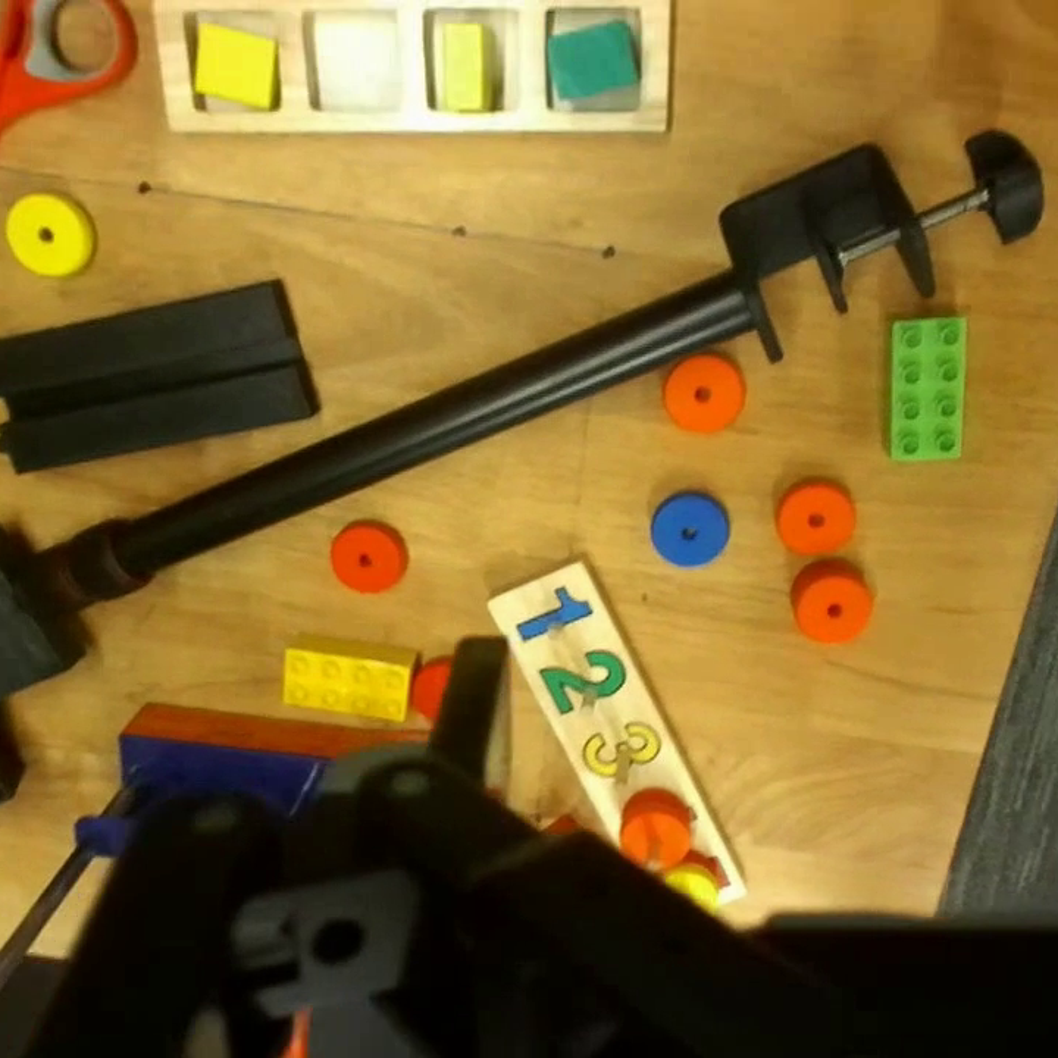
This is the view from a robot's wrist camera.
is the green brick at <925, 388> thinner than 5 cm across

Yes

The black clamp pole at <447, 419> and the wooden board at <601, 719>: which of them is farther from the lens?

That's the wooden board.

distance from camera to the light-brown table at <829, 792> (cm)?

About 57.9 cm.

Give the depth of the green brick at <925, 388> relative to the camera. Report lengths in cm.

I'd estimate 47.9 cm.

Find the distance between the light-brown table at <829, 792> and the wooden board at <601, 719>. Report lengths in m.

Roughly 0.131 m in a straight line.

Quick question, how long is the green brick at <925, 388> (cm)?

I'd guess 6.4 cm.

